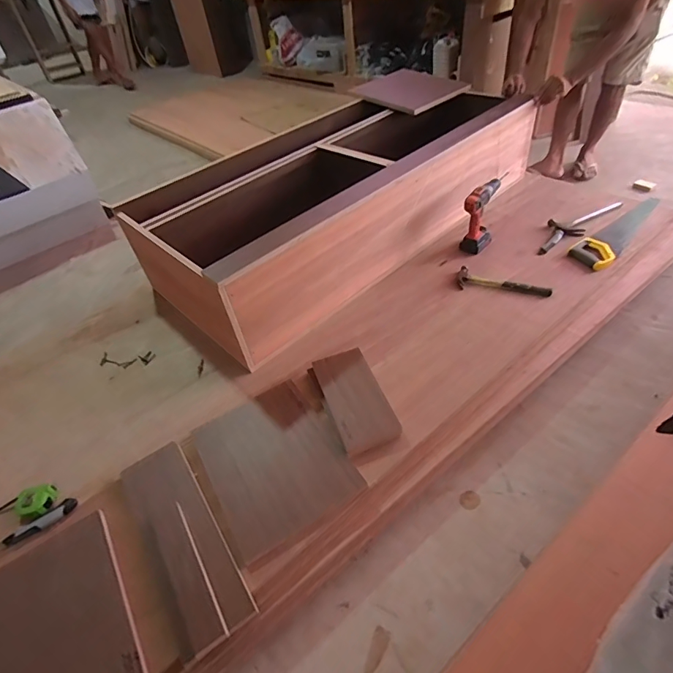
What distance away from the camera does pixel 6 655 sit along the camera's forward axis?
77.2 centimetres

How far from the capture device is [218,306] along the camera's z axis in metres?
1.10

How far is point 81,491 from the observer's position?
1.01 metres

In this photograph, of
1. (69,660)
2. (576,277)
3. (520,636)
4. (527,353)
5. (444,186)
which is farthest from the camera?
(444,186)

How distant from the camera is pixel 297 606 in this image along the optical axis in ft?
2.99

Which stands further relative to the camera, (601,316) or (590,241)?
(590,241)

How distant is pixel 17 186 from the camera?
186.1 centimetres

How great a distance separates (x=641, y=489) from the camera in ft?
2.60

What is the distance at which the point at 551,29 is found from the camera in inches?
78.79

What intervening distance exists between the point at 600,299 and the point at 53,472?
1629 millimetres

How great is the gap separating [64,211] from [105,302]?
0.79 m

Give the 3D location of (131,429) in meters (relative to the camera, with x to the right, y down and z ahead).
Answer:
(-0.550, 0.248, 1.142)

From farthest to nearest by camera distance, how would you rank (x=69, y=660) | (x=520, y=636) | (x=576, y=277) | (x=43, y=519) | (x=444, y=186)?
(x=444, y=186) → (x=576, y=277) → (x=43, y=519) → (x=69, y=660) → (x=520, y=636)

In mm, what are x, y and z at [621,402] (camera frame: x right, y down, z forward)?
(782, 182, 1168)

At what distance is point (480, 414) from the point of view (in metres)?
1.14

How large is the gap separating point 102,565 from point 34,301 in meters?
1.52

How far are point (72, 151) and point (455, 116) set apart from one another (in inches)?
67.78

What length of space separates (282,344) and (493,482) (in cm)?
68.1

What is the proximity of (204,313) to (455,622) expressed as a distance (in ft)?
3.18

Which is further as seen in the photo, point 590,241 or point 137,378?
point 590,241

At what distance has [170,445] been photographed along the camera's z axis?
108.3 centimetres

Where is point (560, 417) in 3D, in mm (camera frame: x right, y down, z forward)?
(613, 221, 1164)

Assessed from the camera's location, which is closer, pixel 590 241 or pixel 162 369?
pixel 162 369
